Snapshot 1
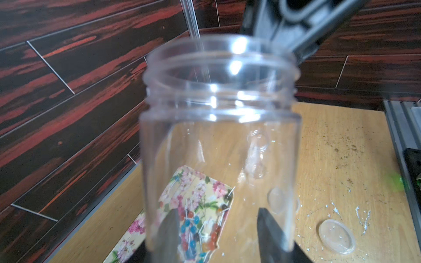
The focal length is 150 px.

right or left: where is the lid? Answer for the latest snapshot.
right
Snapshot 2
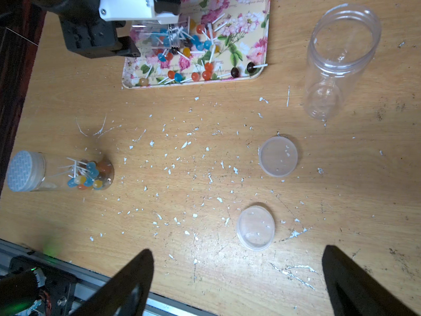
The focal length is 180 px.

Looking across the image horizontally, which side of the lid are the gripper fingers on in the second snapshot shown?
right
